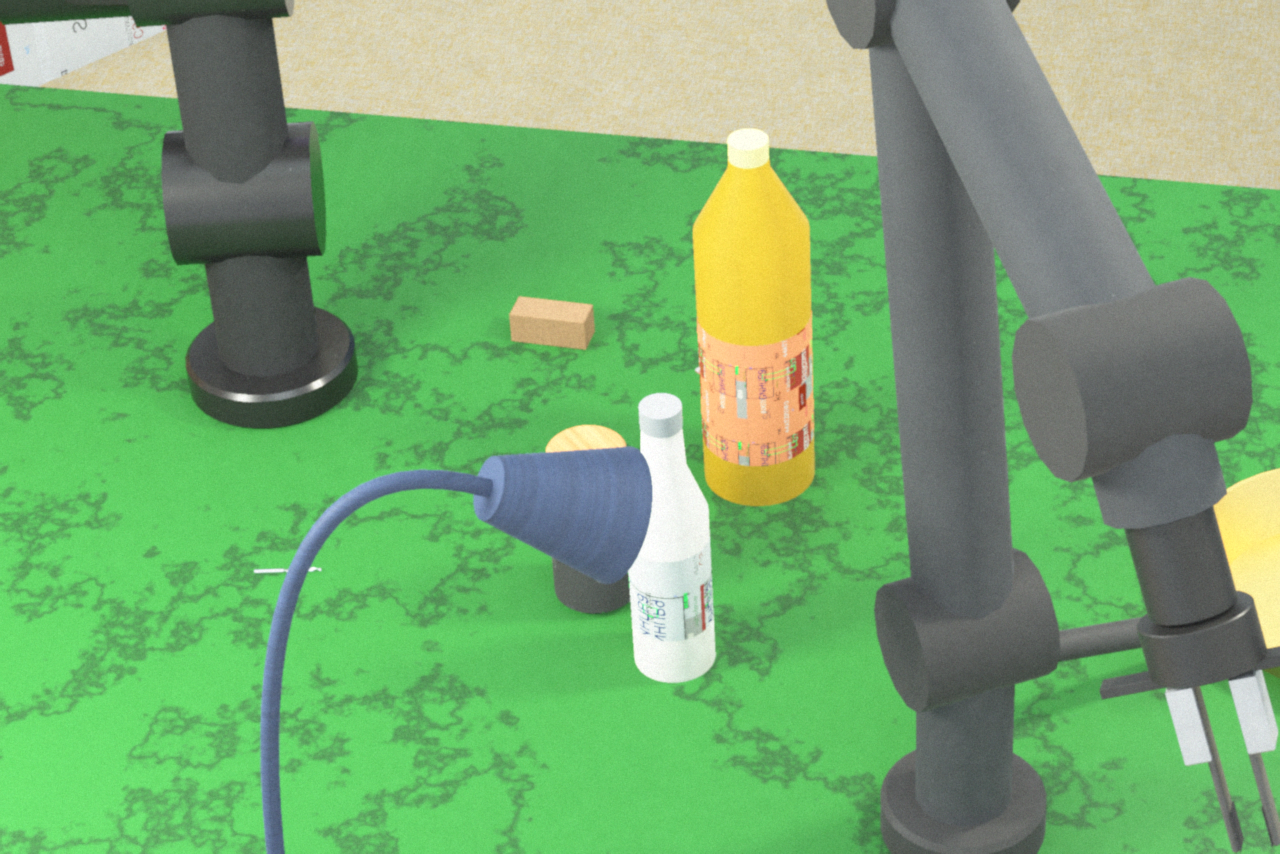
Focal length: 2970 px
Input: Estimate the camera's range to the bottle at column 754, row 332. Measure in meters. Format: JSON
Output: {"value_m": 2.25}
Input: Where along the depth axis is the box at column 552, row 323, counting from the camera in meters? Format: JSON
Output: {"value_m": 2.52}
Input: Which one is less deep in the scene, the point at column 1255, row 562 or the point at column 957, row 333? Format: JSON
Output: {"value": "point at column 957, row 333"}
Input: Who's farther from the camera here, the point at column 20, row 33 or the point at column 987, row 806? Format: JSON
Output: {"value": "point at column 20, row 33"}
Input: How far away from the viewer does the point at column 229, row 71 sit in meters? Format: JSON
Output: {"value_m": 2.30}
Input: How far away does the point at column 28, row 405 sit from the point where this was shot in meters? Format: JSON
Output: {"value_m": 2.51}
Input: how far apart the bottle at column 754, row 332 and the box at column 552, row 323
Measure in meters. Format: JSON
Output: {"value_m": 0.32}
